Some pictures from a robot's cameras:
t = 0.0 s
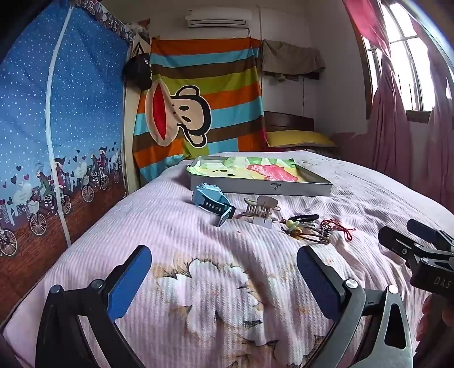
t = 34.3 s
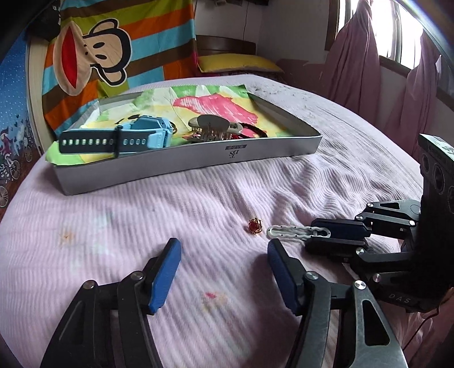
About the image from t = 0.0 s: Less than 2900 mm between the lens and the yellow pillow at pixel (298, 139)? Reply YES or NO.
YES.
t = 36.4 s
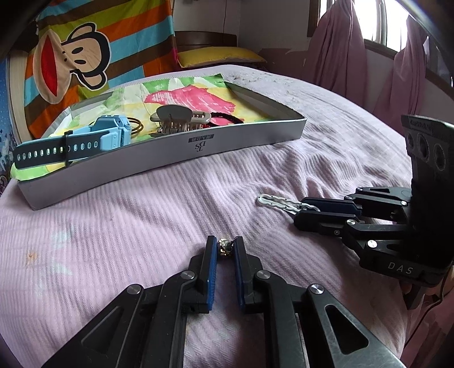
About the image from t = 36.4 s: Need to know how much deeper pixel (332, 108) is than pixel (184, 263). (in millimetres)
About 186 mm.
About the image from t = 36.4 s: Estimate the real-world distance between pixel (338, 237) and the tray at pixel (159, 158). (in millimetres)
About 155 mm.
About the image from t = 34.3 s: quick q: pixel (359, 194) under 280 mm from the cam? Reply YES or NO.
YES.
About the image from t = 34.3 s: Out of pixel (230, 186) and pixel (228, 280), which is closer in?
Pixel (228, 280).
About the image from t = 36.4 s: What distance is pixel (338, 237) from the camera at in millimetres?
About 108 mm.
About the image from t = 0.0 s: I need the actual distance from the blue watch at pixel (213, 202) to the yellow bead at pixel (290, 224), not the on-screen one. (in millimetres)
About 121 mm.
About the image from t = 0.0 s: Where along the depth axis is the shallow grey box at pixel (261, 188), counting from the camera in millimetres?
About 361 mm.
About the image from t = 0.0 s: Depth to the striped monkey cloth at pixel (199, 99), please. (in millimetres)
About 1568 mm.
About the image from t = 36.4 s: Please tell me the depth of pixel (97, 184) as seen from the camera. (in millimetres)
About 118 mm.
